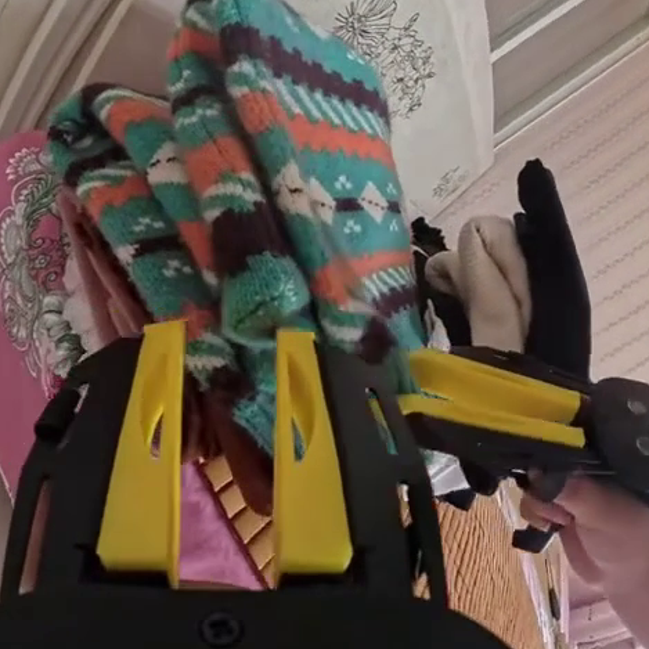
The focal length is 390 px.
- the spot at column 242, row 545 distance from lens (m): 0.259
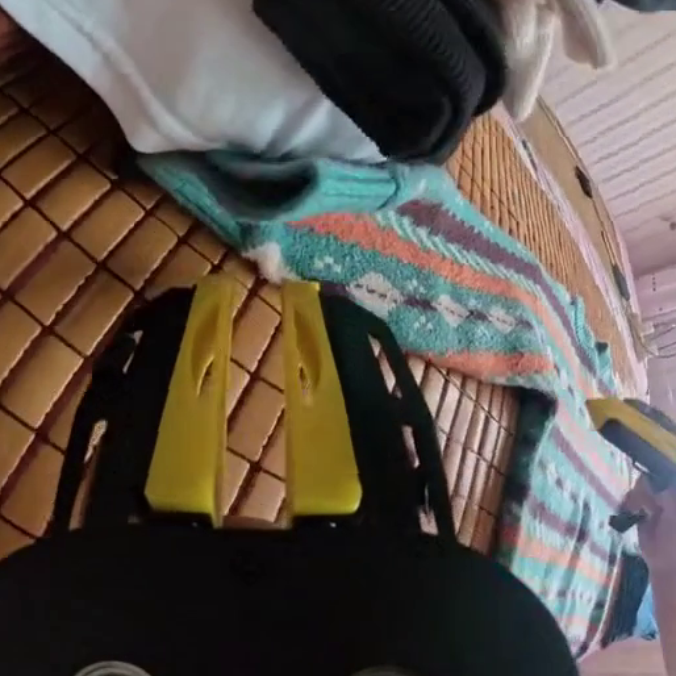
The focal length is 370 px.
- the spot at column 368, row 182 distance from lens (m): 0.155
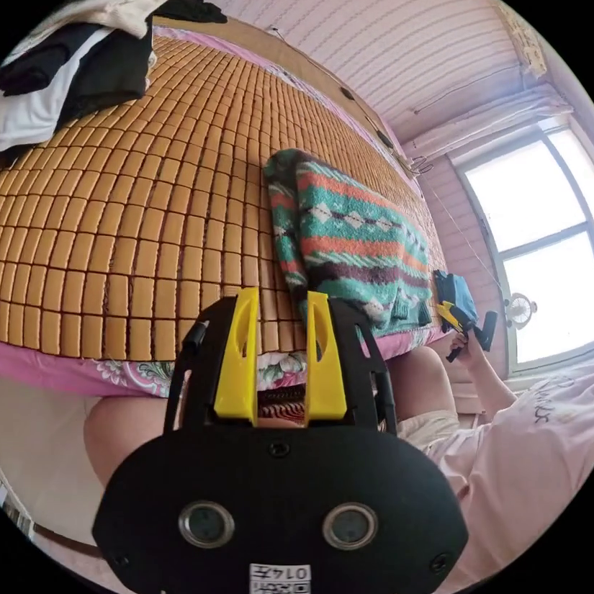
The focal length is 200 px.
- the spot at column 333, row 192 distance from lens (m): 0.285
